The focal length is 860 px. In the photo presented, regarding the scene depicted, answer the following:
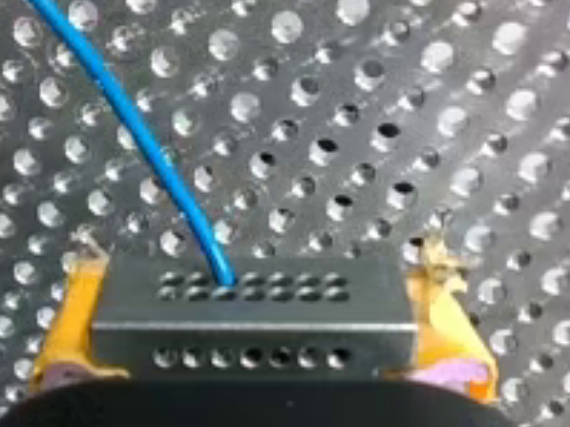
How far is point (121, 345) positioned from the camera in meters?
0.108

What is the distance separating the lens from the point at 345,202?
0.277 m

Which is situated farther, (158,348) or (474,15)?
(474,15)

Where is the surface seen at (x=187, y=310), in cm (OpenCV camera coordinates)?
(-1.2, 1.2, 10.8)

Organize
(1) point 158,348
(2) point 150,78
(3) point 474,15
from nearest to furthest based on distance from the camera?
(1) point 158,348
(3) point 474,15
(2) point 150,78

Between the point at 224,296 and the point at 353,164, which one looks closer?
the point at 224,296

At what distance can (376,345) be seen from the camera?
4.21 inches

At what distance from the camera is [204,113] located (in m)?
0.266

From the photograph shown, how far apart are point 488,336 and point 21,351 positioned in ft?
0.554

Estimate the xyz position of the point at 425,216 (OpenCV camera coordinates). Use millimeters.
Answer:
(44, 1, 270)

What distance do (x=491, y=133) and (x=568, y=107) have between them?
0.022m

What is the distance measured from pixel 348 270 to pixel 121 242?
0.187m

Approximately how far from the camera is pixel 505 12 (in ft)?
0.788

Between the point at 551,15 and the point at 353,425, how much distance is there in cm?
18.4

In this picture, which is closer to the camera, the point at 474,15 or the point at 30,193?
the point at 474,15

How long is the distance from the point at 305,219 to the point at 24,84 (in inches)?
3.87

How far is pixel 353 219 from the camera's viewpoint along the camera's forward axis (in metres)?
0.274

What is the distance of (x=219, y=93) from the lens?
262 mm

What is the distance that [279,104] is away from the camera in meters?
0.261

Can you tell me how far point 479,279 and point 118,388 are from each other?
20.6 cm

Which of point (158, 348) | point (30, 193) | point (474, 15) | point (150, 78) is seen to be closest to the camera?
point (158, 348)

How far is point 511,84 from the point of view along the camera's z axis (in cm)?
24.8

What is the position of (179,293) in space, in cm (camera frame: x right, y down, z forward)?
(-1.4, 1.0, 11.1)
